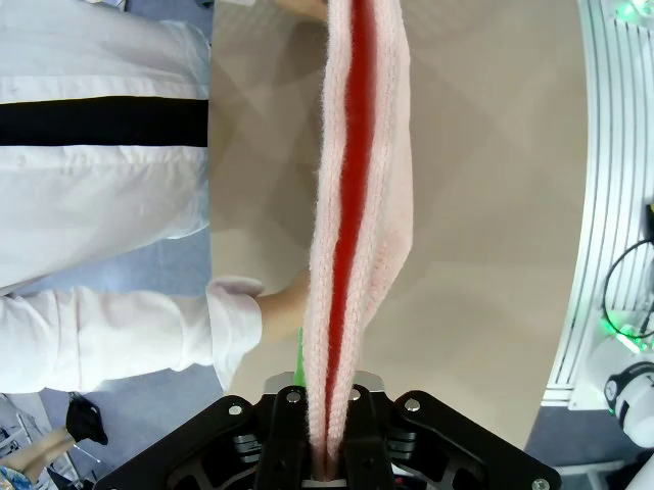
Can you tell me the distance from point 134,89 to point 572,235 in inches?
25.75

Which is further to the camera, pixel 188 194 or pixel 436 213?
pixel 188 194

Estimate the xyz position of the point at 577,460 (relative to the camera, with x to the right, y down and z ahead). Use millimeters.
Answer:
(1376, 1150, 1451)

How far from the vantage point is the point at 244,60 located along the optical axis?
0.536 m

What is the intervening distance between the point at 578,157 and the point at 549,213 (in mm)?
98

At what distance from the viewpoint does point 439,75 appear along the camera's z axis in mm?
470

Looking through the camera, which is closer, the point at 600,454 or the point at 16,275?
the point at 16,275

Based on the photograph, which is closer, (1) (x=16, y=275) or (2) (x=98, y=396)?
(1) (x=16, y=275)

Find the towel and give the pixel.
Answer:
[353,204]

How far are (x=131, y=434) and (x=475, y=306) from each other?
2612 millimetres

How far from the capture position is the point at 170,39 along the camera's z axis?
0.479m

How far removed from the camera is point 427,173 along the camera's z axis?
50.6 cm

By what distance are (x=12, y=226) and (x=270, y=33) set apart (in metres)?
0.461

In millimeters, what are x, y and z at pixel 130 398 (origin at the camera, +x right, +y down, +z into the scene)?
(-1288, 975, 2073)

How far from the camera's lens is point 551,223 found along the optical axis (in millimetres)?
474

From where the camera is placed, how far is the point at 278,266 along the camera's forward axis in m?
0.596

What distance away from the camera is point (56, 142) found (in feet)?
1.085

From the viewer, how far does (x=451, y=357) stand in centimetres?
55.7
